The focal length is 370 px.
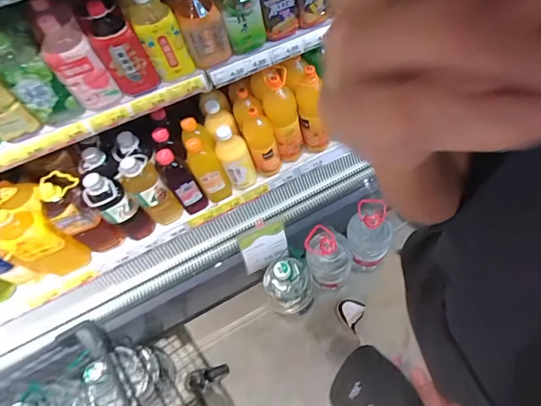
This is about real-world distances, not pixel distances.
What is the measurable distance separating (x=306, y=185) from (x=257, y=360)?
62.1 cm

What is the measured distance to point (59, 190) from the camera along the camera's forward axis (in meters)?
0.965

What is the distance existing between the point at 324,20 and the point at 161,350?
120.7 cm

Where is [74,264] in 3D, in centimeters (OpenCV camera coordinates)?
(-53.1, 16.2, 113.7)

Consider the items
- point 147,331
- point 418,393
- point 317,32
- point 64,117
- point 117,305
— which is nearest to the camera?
point 418,393

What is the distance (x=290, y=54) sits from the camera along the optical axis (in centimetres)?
97.0

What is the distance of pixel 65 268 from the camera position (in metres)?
1.133

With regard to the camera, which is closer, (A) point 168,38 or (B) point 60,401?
(A) point 168,38

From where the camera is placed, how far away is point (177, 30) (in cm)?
81.3

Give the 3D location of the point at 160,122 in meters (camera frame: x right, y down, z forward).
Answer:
(-0.306, -0.235, 1.097)

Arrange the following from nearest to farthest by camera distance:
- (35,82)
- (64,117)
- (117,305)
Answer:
1. (35,82)
2. (64,117)
3. (117,305)

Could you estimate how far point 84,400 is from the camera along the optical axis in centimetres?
116.2

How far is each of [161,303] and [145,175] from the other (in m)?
0.385

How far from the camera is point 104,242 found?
1.175 m

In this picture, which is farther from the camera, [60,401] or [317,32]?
[60,401]

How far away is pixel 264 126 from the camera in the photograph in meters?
1.083

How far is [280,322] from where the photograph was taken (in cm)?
140.5

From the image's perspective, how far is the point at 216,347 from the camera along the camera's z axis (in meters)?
1.405

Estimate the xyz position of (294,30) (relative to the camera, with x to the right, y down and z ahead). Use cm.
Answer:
(6.4, -45.0, 93.3)

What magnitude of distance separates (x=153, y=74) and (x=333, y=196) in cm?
66.2

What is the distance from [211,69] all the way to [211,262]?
1.888 feet

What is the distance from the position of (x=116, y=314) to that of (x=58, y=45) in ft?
2.390

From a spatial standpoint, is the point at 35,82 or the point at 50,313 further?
the point at 50,313
